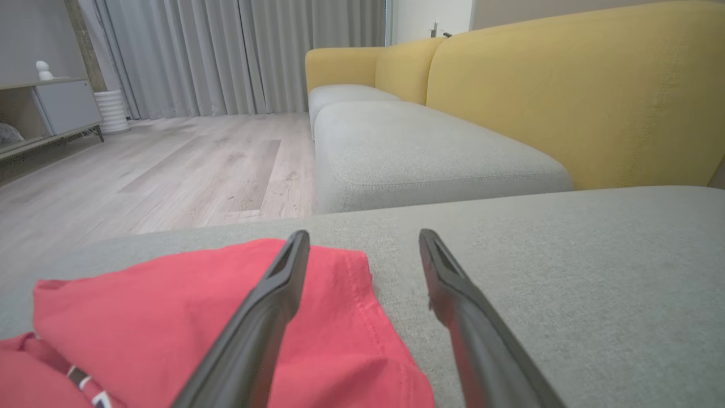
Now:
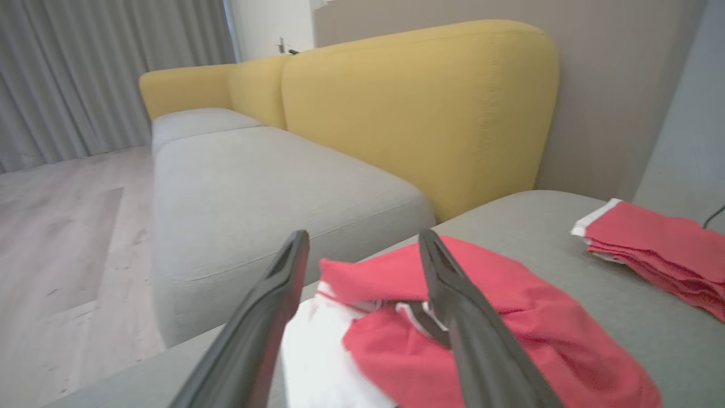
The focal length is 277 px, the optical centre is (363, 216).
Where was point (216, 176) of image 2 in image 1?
[373, 126]
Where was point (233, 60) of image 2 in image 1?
[382, 44]
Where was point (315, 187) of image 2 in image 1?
[460, 144]
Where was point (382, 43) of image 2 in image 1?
[554, 22]
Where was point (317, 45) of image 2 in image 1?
[472, 29]
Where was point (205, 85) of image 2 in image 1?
[357, 64]
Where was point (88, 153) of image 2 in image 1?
[256, 111]
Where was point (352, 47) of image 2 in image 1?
[518, 27]
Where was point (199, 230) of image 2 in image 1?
[366, 155]
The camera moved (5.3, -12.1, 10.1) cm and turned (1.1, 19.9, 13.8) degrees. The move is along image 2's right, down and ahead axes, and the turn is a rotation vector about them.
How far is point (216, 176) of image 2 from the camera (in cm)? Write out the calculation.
In image 1: (373, 126)
Lens distortion: small
Corrected for the turn = (373, 126) rotated by (-1.1, -19.9, -13.8) degrees = (252, 139)
Parallax in y = 139 − 176 = -37 px
Pixels from centre = 139 − 216 = -77 px
Depth = (focal length × move down − pixels from centre × move ahead) ÷ parallax = (277 × (-12.1) − (-77) × 10.1) ÷ (-37) = (-3351.7 − (-777.7)) ÷ (-37) = -2574 ÷ (-37) = 69.6 cm
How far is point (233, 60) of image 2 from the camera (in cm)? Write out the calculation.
In image 1: (382, 44)
Lens distortion: small
Corrected for the turn = (382, 44) rotated by (-1.1, -19.9, -13.8) degrees = (241, 53)
Parallax in x = 241 − 233 = 8 px, too small to triangulate
Depth ≈ 289.2 cm
